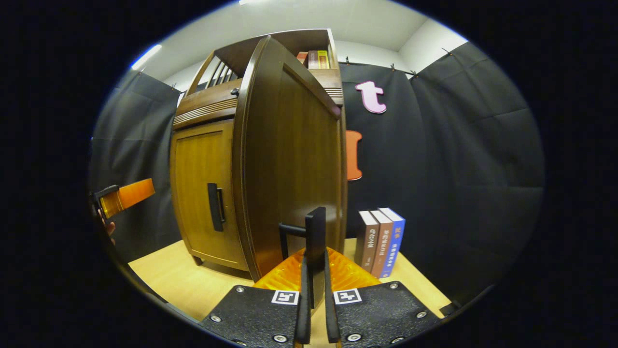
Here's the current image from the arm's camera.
distance the spot at pixel (428, 156) and the spot at pixel (435, 180)
A: 18.0 cm
B: 10.6 cm
C: 30.5 cm
D: 51.6 cm
A
Determine whether the spot at pixel (398, 120) or the spot at pixel (332, 122) is closer to the camera.
A: the spot at pixel (398, 120)
B: the spot at pixel (332, 122)
B
Find the depth of the spot at pixel (201, 101).
A: 3.1 cm
B: 15.1 cm
C: 6.9 cm
D: 33.0 cm
D
What's the 3D distance the spot at pixel (398, 120) to the spot at pixel (201, 101)?
A: 69.1 cm
B: 98.3 cm
B
What is the depth value of the spot at pixel (435, 180)?
A: 75.2 cm
B: 346.5 cm
C: 743.5 cm
D: 161.5 cm
A
What is the depth value of the spot at pixel (428, 156)?
A: 36.4 cm
B: 75.7 cm
B
So how far away from us is the spot at pixel (429, 152) in this picture?
A: 37.7 cm
B: 75.3 cm
B
How far is the spot at pixel (430, 185) from the spot at pixel (429, 152)?
A: 51.4 cm
B: 112.8 cm
C: 10.7 cm
D: 23.4 cm
D
